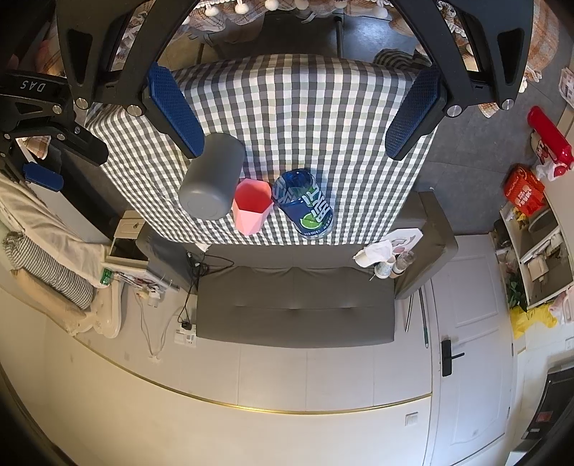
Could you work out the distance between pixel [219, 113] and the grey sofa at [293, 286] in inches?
The grey sofa at [293, 286] lies at a distance from pixel [219, 113] of about 41.8 in.
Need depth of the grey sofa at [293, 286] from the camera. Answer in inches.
Relative to the camera, the grey sofa at [293, 286] sits at a depth of 46.3 in.
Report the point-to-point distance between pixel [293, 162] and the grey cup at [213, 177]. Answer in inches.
The distance from pixel [293, 162] to the grey cup at [213, 177] is 5.0 in.
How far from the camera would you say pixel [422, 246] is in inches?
Pixel [422, 246] sits 35.3 in from the camera.
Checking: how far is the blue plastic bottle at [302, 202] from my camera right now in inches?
The estimated depth of the blue plastic bottle at [302, 202] from the camera is 11.6 in.
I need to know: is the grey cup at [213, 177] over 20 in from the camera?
No.
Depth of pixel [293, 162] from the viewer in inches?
Measured from the camera, pixel [293, 162] is 12.4 in away.
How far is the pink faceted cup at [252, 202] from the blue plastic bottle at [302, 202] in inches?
In the real scene, the pink faceted cup at [252, 202] and the blue plastic bottle at [302, 202] are separated by 3.3 in, point to point.
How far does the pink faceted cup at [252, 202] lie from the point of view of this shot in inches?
In camera coordinates, the pink faceted cup at [252, 202] has a depth of 13.0 in.
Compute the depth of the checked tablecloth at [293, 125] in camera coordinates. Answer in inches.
Measured from the camera, the checked tablecloth at [293, 125] is 10.2 in away.
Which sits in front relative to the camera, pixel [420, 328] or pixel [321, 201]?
From the camera's viewpoint, the closer of pixel [420, 328] and pixel [321, 201] is pixel [321, 201].
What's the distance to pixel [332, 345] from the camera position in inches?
The depth of pixel [332, 345] is 41.5 in.
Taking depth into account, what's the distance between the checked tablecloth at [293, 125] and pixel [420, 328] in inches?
The estimated distance from pixel [420, 328] to the checked tablecloth at [293, 125] is 55.4 in.
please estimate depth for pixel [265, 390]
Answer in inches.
Pixel [265, 390] is at a depth of 38.6 in.
